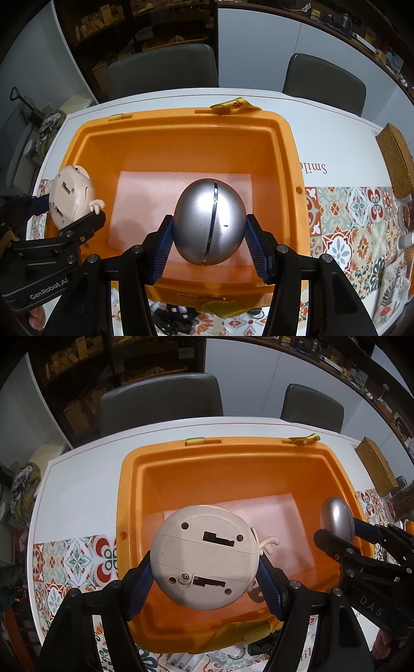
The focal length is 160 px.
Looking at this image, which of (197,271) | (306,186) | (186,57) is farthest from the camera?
(186,57)

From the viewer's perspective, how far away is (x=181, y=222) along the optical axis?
10.1 centimetres

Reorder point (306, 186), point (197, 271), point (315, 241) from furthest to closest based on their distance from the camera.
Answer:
point (306, 186)
point (315, 241)
point (197, 271)

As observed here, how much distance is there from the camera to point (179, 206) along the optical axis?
0.108 metres

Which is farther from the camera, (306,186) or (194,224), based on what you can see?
(306,186)

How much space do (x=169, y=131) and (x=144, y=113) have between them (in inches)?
1.62

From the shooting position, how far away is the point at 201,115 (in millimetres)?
167

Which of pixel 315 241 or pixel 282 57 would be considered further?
pixel 282 57

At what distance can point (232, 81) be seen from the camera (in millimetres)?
726

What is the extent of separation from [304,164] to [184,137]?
0.259m

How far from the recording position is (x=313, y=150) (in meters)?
0.313

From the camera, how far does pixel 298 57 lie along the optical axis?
30.8 cm

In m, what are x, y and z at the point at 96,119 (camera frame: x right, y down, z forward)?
(-0.366, -0.192, 0.394)

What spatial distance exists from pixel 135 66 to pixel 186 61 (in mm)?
166

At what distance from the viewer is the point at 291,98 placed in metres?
0.387

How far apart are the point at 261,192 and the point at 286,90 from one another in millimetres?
377

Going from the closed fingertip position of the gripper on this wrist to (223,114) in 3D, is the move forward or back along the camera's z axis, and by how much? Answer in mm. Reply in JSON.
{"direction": "forward", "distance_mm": 36}

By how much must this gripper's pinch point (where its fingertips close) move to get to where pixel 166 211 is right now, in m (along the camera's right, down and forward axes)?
(-0.074, 0.021, 0.129)

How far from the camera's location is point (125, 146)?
8.25 inches

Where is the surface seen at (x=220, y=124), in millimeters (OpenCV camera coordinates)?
(12, -61, 174)

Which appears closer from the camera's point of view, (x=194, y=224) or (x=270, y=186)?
(x=194, y=224)

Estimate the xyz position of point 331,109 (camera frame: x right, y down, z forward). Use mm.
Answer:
(407, -230, 381)

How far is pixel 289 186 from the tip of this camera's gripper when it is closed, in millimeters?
78

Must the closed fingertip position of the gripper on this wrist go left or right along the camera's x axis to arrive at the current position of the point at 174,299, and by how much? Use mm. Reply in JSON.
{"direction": "left", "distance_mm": 27}

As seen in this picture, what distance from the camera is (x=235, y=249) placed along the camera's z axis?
0.343 ft

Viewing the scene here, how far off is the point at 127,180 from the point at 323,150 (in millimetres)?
447

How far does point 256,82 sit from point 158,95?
586 millimetres
